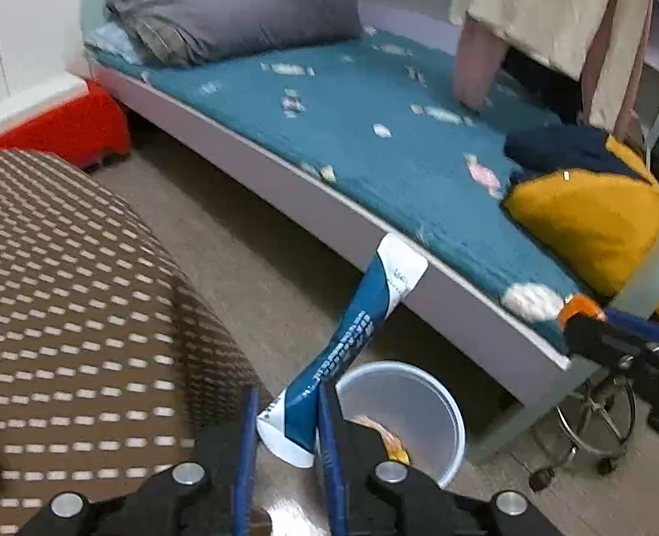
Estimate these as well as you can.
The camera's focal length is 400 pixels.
Q1. Which is the more distant of the pale blue trash bin at pixel (436, 413) and the dotted brown table at pixel (55, 279)?
A1. the pale blue trash bin

Q2. What is the distance between the camera and the surface at (12, 447)?
A2. around 112 mm

Q3. Estimate, in the real 3D scene, the distance from the dotted brown table at pixel (55, 279) to the teal cover at pixel (345, 137).
A3. around 760 mm

Q4. Camera-to-yellow garment at pixel (598, 220) range?
A4. around 531 mm

Q5. Work out whether the surface at (5, 494) or the teal cover at pixel (345, 137) is the more distant one.
A5. the teal cover at pixel (345, 137)

Q6. Give me the range from the camera to the surface at (481, 275).
A6. around 605 mm

Q7. The surface at (520, 87) is how far from the camera?
A7. around 1305 mm

Q8. Which of the surface at (53, 311) or the surface at (59, 34) is the shorter distance from the camera?
A8. the surface at (53, 311)

